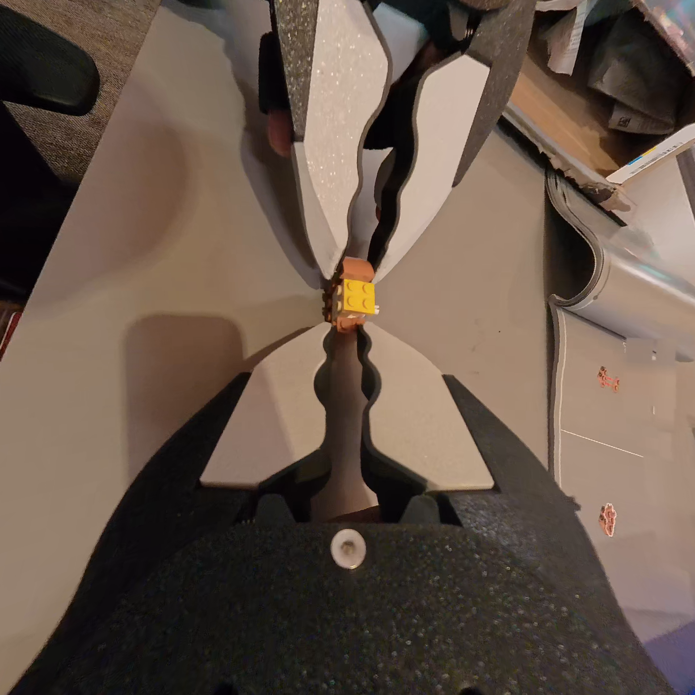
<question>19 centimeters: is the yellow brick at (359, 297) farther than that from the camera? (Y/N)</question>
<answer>N</answer>
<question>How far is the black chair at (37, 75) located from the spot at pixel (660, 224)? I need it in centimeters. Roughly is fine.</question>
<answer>61 centimeters</answer>
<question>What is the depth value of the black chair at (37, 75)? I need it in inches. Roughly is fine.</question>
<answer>9 inches</answer>
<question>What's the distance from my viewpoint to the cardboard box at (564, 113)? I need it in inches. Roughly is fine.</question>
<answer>12 inches</answer>
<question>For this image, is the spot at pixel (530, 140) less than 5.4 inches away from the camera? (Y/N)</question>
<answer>N</answer>
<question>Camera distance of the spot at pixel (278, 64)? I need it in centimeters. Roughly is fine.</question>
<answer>10 centimeters</answer>
